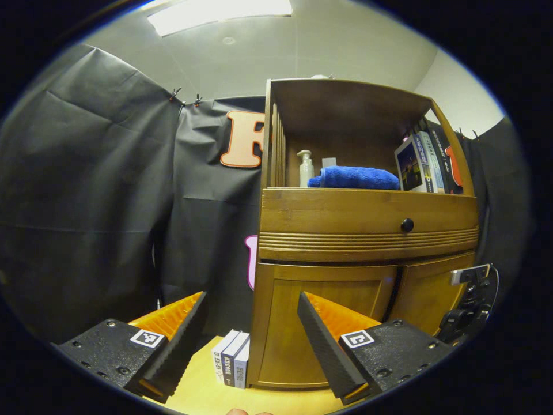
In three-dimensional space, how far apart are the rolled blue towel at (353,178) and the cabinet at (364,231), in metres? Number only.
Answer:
0.121
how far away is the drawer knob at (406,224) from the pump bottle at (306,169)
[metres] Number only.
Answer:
0.377
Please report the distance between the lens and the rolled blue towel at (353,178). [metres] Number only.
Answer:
0.343
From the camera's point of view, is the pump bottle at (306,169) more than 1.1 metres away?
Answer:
nope
